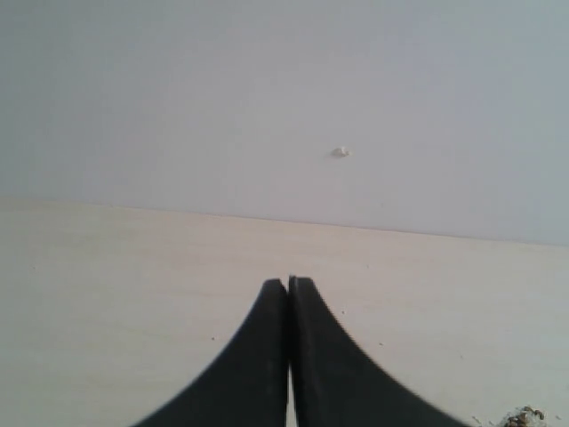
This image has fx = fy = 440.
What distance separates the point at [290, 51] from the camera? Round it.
23 inches
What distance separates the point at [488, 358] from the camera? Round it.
18 inches
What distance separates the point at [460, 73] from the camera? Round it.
24 inches
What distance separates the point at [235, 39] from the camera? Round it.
23 inches
